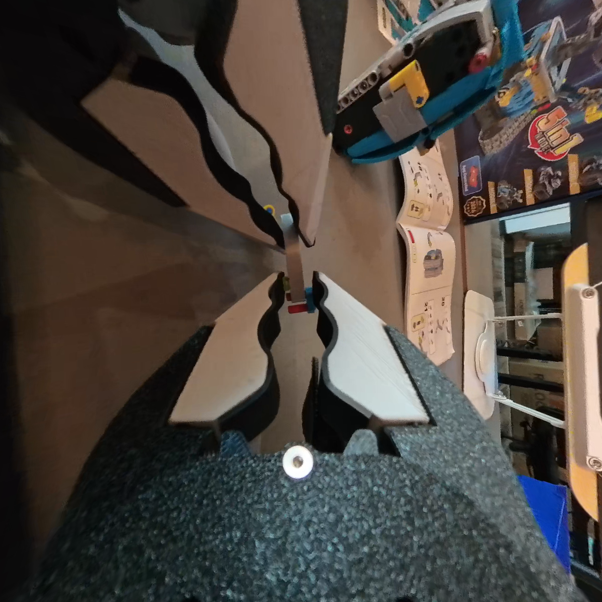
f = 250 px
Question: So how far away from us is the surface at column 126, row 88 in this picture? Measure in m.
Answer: About 0.070 meters from the camera.

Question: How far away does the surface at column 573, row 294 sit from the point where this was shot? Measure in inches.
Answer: Maybe 12.2 inches.

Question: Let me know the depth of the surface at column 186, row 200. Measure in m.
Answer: That's 0.101 meters.

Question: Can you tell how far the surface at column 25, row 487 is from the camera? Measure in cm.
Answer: 10.0 centimeters, roughly.

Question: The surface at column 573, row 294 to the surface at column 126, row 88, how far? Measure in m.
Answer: Roughly 0.454 meters.

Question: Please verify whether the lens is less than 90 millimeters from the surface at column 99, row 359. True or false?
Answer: false

